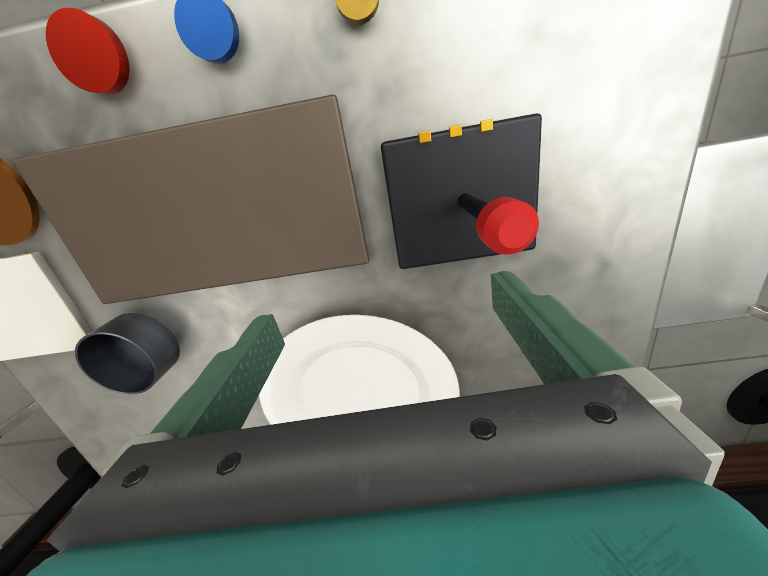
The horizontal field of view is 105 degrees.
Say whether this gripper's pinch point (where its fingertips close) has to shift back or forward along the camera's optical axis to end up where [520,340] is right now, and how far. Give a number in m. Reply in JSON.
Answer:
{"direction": "back", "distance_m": 0.035}

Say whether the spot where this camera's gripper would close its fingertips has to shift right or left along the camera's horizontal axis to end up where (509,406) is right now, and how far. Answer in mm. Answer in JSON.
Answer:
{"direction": "right", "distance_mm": 26}

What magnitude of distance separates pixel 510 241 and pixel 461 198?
4.92 inches

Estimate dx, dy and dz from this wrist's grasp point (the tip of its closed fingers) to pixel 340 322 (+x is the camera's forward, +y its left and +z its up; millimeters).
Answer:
(236, 56, -34)

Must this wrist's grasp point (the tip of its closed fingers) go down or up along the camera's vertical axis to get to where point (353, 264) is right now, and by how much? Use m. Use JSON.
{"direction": "up", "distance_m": 0.041}

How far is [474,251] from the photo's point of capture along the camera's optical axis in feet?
1.119

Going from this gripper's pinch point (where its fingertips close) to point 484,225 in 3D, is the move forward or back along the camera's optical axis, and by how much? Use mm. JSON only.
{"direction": "forward", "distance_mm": 44}

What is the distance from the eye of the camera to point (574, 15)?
10.63 inches

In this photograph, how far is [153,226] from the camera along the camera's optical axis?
34.5 centimetres

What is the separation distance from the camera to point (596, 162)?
321 mm

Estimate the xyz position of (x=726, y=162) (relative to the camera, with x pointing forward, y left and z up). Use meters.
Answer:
(0.602, -0.698, 0.256)

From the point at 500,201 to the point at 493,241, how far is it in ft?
0.090

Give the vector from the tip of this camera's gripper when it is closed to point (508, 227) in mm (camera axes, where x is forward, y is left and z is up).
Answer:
(36, -80, 50)

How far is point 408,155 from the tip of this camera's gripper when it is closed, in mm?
210

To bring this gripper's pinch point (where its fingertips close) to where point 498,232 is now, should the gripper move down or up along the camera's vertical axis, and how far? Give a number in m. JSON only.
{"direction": "up", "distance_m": 0.047}

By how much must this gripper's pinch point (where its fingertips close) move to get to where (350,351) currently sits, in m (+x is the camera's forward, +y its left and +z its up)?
(0.270, 0.047, -0.079)

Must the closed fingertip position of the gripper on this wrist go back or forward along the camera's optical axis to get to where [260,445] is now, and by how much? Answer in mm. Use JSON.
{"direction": "back", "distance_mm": 91}

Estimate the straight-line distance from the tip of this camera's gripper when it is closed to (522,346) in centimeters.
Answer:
6.7

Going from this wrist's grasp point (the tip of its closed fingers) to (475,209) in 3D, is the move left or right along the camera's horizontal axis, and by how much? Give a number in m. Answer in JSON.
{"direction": "right", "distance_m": 0.079}

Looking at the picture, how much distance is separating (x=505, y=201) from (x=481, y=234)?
0.026m
